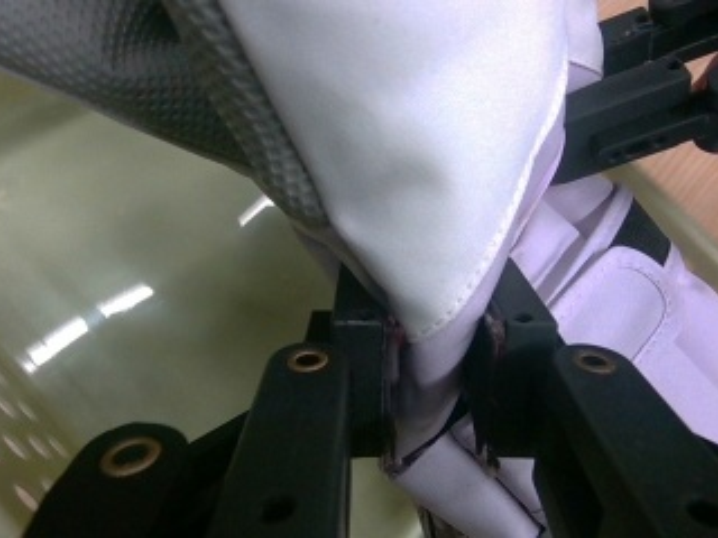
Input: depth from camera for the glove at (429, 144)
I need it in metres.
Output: Depth: 0.067 metres.
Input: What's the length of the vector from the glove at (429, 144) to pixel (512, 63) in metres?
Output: About 0.018 metres.
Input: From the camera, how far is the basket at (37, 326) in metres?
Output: I'd say 0.177 metres.
